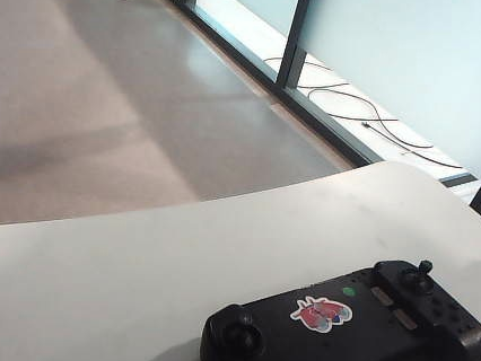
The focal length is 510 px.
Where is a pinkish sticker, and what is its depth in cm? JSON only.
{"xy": [323, 313], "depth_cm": 39.2}
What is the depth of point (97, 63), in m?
2.296
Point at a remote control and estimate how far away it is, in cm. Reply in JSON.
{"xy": [280, 352], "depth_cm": 35.0}
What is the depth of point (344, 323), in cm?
38.7
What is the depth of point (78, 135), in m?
1.823
